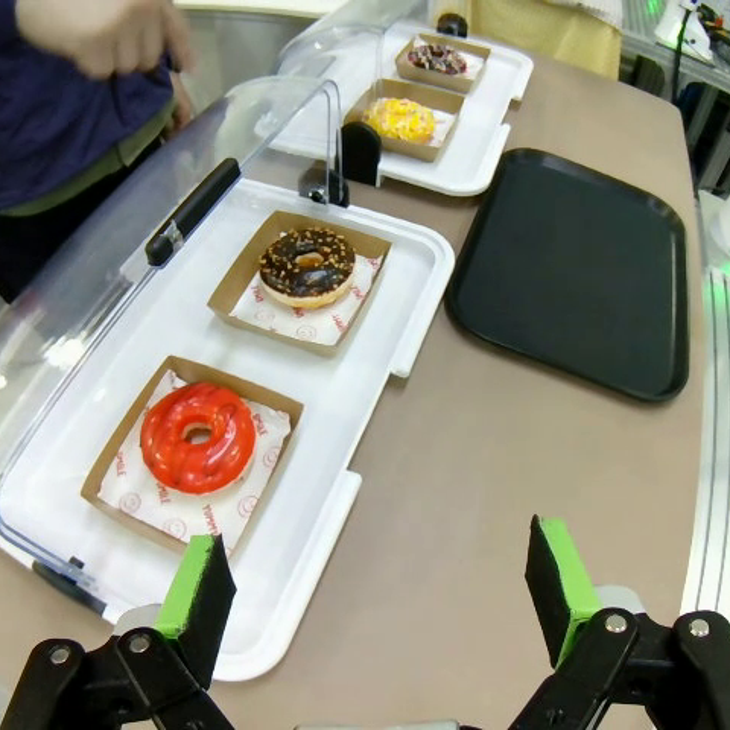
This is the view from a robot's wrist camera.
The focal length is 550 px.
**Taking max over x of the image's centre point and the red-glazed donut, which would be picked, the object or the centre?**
the centre

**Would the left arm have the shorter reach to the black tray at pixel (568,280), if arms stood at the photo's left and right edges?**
no

